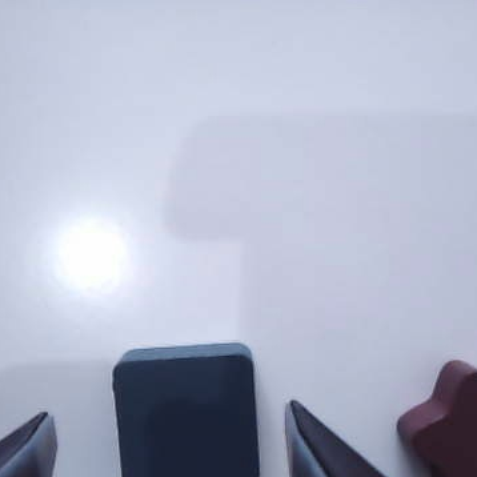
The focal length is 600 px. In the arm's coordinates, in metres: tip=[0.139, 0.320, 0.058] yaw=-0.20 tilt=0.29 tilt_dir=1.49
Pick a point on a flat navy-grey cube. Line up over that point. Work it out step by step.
Flat navy-grey cube: at (185, 419)
Spot straight below the gripper: (168, 424)
Error right in the picture ≈ 0.004 m
Error up in the picture ≈ 0.002 m
Picture right, in the arm's axes = (cos(yaw), sin(yaw)) = (cos(-0.20), sin(-0.20)) = (0.980, -0.199)
Picture up, in the arm's axes = (-sin(yaw), cos(yaw)) = (0.199, 0.980)
Move = error right * picture right + error up * picture up = 0.004 * (0.980, -0.199) + 0.002 * (0.199, 0.980) = (0.004, 0.001) m
Target = tip + move = (0.139, 0.320) + (0.004, 0.001) = (0.143, 0.321) m
Distance to move = sqrt(0.004^2 + 0.001^2) = 0.004 m
Already lined up (within 0.02 m)? 0.004 < 0.02, so yes
